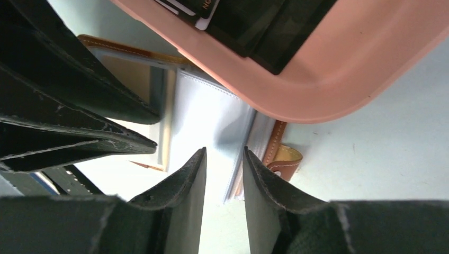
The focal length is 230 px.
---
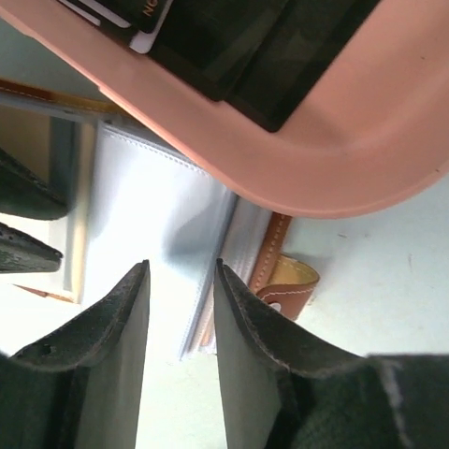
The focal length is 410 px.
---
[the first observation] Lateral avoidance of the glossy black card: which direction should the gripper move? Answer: left
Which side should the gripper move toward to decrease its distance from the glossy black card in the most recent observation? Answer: right
